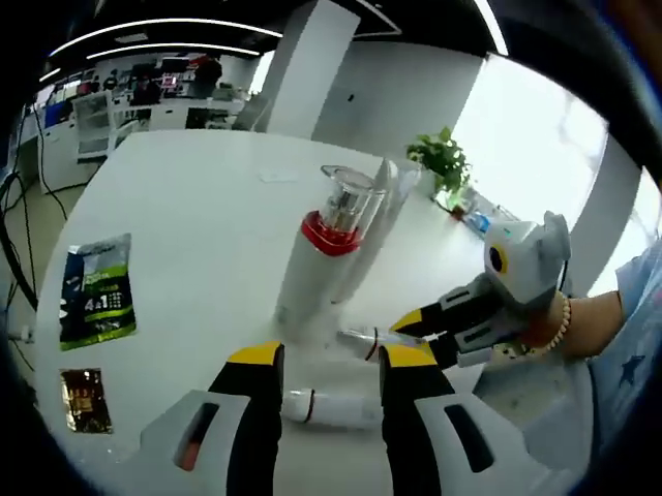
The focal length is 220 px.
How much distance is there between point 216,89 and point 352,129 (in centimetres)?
238.3

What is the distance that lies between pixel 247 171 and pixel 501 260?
543mm

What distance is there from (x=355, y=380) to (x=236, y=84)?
16.153ft

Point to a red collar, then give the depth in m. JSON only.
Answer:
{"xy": [330, 237], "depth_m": 0.141}

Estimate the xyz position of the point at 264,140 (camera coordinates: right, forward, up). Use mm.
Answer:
(-301, 822, 462)

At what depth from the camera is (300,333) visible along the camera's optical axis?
0.644 feet

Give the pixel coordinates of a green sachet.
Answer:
(96,291)

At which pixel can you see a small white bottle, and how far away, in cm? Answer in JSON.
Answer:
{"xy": [331, 408], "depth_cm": 13.8}

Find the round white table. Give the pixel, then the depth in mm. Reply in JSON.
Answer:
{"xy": [198, 227], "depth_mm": 277}

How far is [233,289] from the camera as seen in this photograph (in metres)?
0.224

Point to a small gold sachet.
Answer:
(83, 400)

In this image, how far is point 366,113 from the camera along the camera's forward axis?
9.045 feet

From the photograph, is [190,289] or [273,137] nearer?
[190,289]

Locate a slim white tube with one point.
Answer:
(364,339)

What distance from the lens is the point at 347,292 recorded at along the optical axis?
22.8cm

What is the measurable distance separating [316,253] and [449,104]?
2870mm

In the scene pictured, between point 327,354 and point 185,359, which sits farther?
point 327,354

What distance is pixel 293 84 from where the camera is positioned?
2165 millimetres

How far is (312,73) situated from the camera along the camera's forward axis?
2173mm

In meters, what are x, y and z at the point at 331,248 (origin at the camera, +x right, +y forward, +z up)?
(-0.002, 0.140, 0.000)

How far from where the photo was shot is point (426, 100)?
213.5 centimetres

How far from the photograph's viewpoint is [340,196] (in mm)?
133
